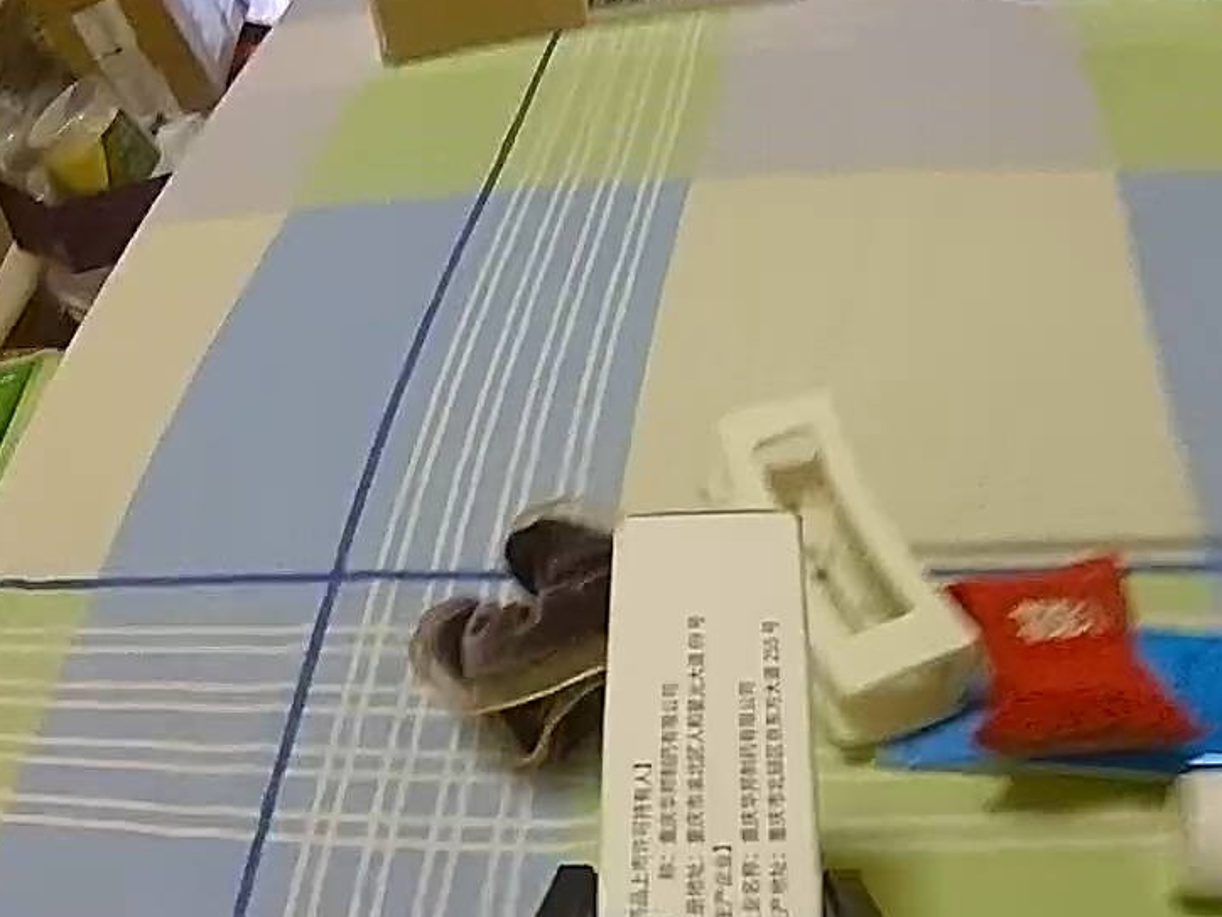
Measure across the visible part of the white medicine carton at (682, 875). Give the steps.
True size ≈ 2.5 cm
Edge pixels: (600, 875), (822, 875)
Size in pixels = 822 - 600 = 222 px
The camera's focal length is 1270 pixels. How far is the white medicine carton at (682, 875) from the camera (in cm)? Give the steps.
Distance from the camera = focal length * true size / size in pixels = 1270 * 2.5 / 222 = 14.3 cm
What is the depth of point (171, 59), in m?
0.90
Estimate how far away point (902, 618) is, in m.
0.26
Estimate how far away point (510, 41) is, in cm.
49.4
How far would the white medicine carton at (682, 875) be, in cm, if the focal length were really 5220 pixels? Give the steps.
Distance from the camera = focal length * true size / size in pixels = 5220 * 2.5 / 222 = 58.8 cm
